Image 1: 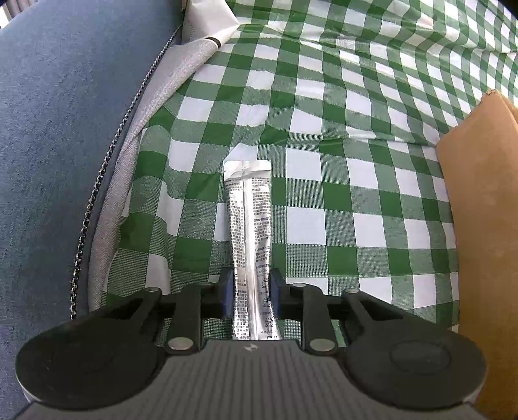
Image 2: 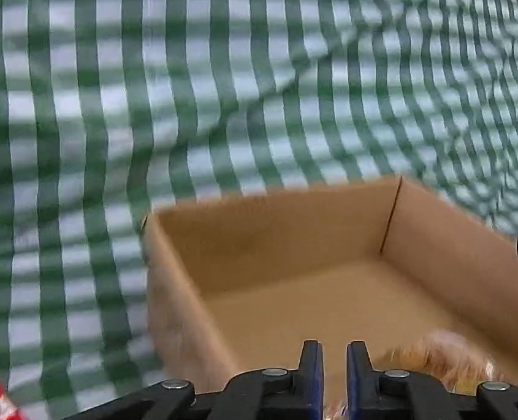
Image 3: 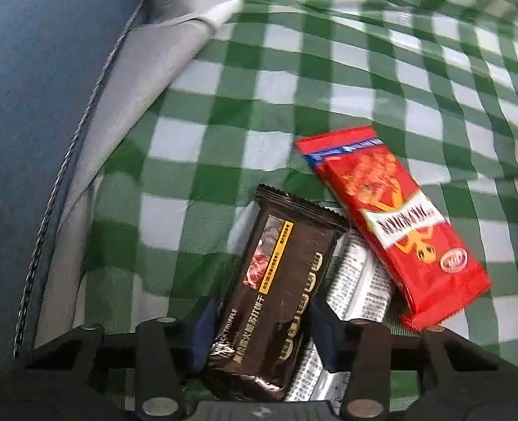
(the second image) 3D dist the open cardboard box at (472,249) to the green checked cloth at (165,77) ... 43 cm.
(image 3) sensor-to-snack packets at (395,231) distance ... 19 cm.
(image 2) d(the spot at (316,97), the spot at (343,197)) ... 30 cm.
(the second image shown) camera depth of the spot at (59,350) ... 38 cm.
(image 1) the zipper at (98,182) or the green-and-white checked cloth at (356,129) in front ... The zipper.
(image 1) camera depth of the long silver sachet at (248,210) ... 17 cm.
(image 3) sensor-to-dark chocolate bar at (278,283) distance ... 15 cm.
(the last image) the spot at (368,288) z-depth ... 18 cm.
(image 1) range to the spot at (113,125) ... 17 cm.
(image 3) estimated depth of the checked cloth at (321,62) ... 26 cm.
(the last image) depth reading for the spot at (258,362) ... 14 cm.
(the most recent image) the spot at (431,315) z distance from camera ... 16 cm.
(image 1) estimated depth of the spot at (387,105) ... 26 cm.
